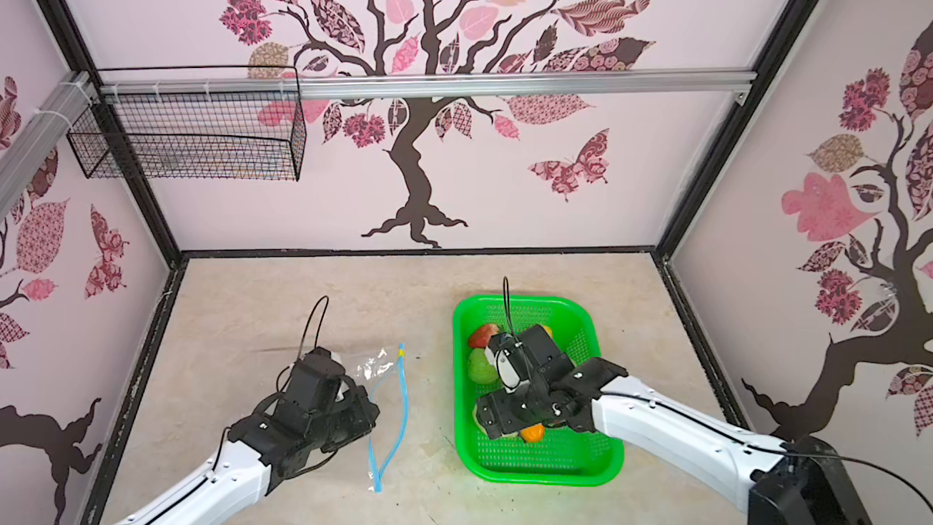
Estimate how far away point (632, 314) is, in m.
1.12
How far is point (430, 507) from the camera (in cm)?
86.8
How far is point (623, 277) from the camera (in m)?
1.20
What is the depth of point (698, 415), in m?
0.53
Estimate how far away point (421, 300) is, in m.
1.15
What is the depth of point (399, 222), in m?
1.23
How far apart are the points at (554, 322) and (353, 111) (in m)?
0.58
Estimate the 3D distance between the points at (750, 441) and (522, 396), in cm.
30.6
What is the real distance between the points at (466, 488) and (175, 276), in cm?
85.1
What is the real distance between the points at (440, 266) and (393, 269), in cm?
11.1
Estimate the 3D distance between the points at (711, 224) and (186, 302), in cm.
117.4
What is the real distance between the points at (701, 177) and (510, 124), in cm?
42.5
